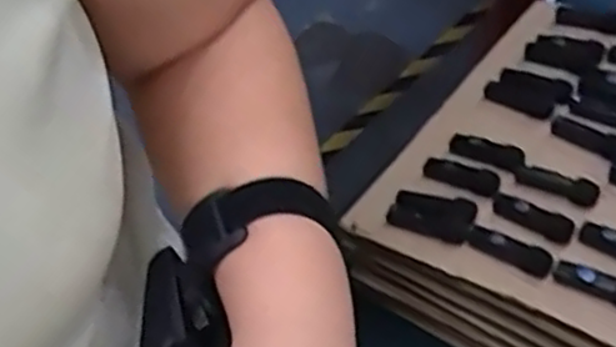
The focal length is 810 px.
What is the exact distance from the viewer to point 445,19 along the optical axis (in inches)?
86.81

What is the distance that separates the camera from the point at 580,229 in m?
0.596

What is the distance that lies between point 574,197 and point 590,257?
0.057 metres

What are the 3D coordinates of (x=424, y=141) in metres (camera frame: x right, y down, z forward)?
(0.098, -0.027, 0.682)

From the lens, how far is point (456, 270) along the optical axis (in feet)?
1.961

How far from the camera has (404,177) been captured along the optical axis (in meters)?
0.657

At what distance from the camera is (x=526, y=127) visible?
677 millimetres

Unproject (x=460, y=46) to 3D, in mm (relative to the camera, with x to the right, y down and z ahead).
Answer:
(376, -313, 1993)

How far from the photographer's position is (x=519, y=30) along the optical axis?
761 millimetres

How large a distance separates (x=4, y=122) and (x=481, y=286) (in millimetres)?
410

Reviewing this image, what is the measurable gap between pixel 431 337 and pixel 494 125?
190mm

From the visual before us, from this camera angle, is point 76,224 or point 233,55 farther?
point 233,55

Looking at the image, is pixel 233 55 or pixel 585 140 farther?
pixel 585 140

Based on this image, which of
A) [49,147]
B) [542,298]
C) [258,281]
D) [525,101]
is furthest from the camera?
[525,101]

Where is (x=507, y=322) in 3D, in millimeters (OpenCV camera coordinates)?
(149, 111, 594)

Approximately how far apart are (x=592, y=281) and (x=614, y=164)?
0.402 feet

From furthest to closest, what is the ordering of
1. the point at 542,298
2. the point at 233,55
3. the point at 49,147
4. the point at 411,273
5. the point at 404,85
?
the point at 404,85
the point at 411,273
the point at 542,298
the point at 233,55
the point at 49,147

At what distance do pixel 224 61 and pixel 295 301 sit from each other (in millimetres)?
139

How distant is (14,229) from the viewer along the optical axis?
0.270m

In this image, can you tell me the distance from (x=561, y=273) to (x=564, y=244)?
1.28 inches

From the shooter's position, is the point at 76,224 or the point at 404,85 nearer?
the point at 76,224

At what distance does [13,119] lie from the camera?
26.0 centimetres

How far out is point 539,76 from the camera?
0.714 metres
